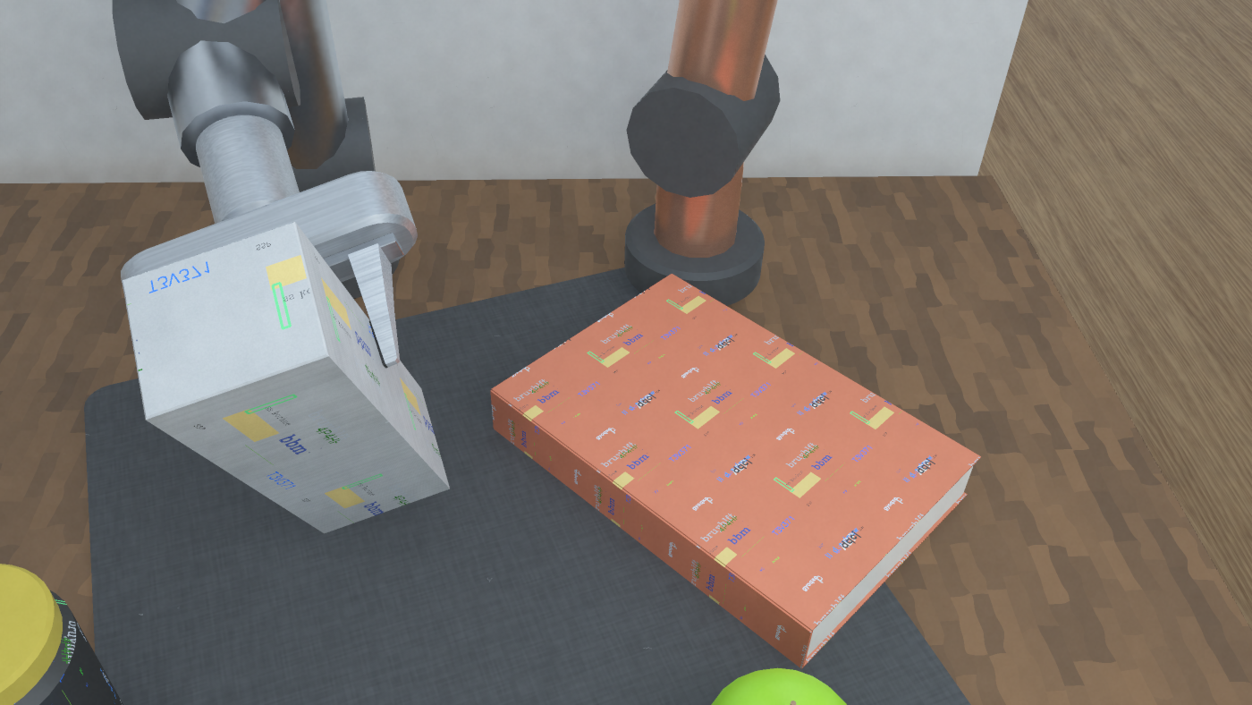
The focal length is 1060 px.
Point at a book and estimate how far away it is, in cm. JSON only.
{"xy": [736, 459], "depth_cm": 62.2}
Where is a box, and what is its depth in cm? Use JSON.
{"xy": [281, 380], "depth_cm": 41.7}
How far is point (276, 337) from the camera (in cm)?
41.7
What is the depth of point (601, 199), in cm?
88.8
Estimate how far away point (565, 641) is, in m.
0.568
